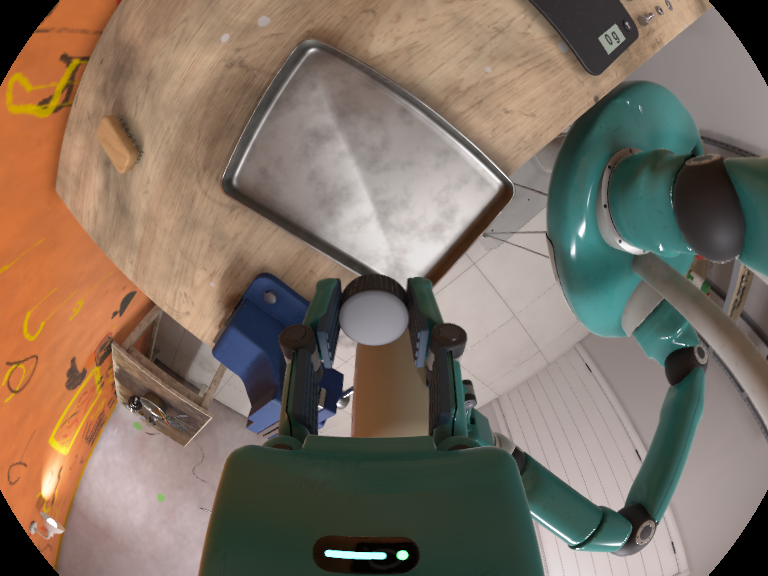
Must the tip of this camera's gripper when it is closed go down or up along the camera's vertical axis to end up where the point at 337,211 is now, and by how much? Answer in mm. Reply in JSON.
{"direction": "up", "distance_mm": 92}

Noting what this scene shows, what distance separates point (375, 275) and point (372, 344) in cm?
3.9

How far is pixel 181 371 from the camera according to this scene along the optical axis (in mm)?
1770

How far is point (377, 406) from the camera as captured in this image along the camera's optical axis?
187 millimetres

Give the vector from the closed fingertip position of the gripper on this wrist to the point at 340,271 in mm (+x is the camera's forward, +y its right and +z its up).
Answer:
(168, -46, 32)

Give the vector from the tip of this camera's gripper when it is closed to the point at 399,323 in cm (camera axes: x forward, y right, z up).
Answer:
(-0.1, 1.3, -0.6)

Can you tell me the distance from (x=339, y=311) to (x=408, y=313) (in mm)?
35

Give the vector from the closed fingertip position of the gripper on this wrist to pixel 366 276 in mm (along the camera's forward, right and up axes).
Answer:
(1, -4, 18)

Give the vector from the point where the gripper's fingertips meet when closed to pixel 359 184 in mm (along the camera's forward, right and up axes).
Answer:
(113, -19, 116)

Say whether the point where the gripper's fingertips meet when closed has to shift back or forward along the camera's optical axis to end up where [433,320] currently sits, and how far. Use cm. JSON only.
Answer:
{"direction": "back", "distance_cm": 2.6}

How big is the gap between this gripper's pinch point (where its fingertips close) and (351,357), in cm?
156.7

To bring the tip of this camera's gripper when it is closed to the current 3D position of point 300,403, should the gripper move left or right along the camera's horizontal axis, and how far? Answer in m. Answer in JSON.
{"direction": "left", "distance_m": 0.021}

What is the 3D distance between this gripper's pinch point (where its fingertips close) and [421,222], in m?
0.17

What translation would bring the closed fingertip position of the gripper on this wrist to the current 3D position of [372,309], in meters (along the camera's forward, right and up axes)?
(-0.006, 0.000, 0.001)

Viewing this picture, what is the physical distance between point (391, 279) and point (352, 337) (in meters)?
0.04

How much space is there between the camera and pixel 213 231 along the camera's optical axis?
0.880 ft

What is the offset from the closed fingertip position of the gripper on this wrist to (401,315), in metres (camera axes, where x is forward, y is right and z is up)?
(-0.003, 0.014, -0.002)

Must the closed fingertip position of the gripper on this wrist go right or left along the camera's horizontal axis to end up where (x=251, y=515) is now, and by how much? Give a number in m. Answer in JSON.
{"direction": "left", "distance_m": 0.021}

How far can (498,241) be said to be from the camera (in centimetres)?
106.1

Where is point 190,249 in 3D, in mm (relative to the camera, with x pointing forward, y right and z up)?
(278, -256, 51)
